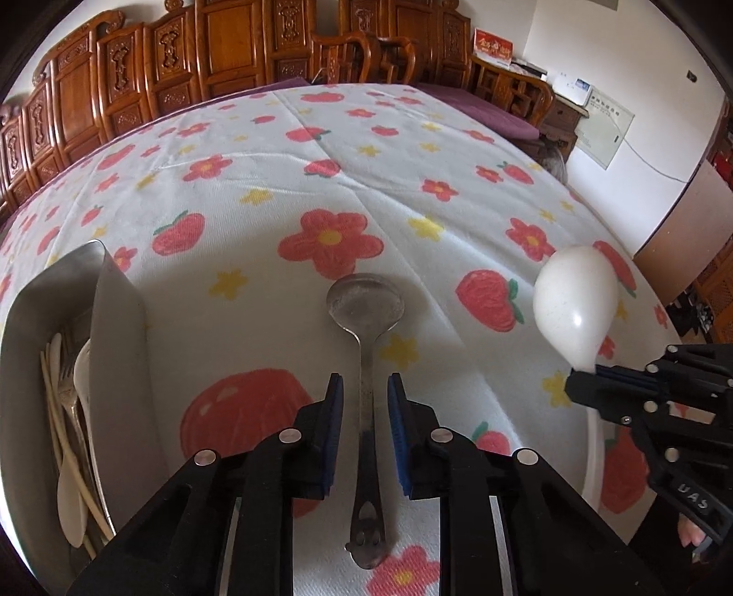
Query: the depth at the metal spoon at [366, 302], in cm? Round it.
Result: 16 centimetres.
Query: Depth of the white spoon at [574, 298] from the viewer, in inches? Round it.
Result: 4 inches.
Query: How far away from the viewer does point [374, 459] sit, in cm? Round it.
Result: 11 centimetres.
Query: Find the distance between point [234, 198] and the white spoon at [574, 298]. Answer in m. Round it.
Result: 0.25 metres.
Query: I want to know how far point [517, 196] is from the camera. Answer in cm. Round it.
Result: 26 centimetres.
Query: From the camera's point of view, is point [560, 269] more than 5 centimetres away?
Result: Yes.
